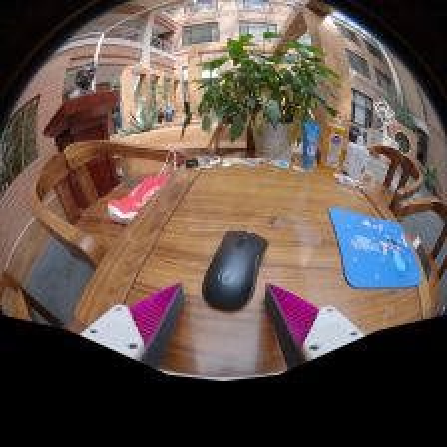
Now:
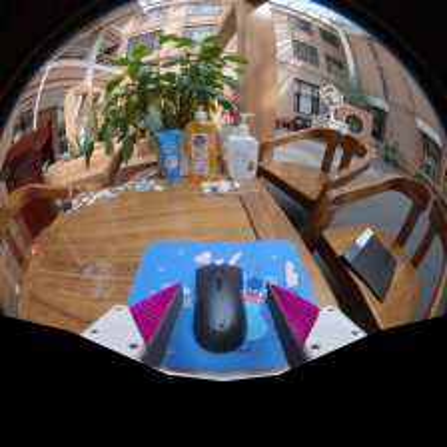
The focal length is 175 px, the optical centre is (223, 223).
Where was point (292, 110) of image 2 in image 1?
[349, 119]
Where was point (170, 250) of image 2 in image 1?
[346, 215]
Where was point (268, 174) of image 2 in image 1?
hidden
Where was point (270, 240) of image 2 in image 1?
[390, 221]
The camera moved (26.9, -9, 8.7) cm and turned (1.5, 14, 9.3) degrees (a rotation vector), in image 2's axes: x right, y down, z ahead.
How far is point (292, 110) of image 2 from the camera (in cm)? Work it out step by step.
In image 1: (349, 119)
Lens distortion: too large to triangulate
Depth ≈ 585.3 cm
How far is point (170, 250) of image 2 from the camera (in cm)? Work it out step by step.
In image 1: (346, 215)
Lens distortion: too large to triangulate
Depth ≈ 28.2 cm
